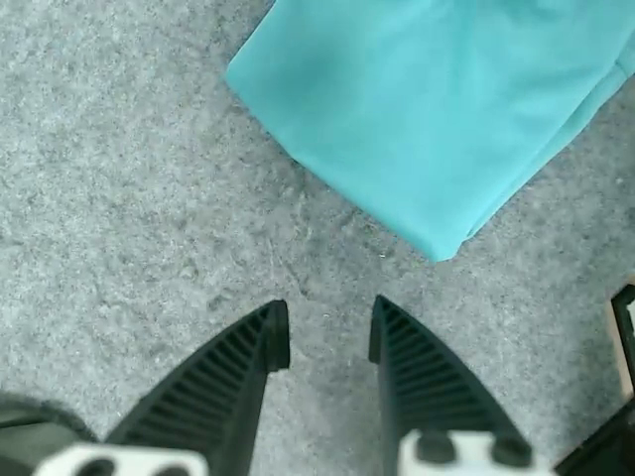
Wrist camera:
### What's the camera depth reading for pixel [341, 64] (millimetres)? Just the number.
237

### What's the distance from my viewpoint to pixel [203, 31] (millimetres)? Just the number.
247

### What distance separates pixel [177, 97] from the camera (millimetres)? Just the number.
253

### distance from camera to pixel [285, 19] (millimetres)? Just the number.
237

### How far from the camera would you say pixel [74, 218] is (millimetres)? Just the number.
267

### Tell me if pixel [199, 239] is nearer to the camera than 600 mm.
yep

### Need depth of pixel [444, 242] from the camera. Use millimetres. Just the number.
245

